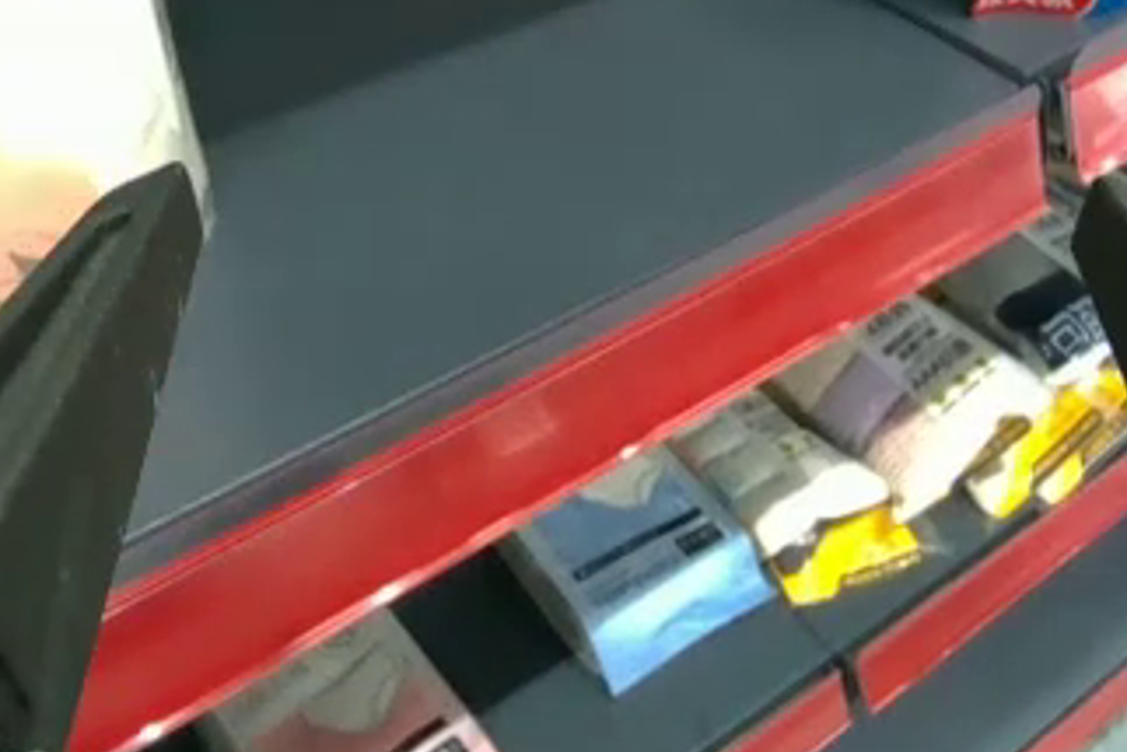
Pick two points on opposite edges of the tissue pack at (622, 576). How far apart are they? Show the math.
Actual size ≈ 12.6 cm
Endpoints: (554, 620), (726, 511)
Size in the image = sqrt((726 - 554)^2 + (620 - 511)^2) = 204 px
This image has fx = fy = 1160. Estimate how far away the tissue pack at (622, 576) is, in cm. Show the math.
Distance = focal length * actual size / size in the image = 1160 * 12.6 / 204 = 71.6 cm
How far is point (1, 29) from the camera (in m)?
0.278
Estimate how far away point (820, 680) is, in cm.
69.2
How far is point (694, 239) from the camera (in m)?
0.353
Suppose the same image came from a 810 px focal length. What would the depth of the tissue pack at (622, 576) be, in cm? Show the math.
Distance = focal length * actual size / size in the image = 810 * 12.6 / 204 = 50.0 cm
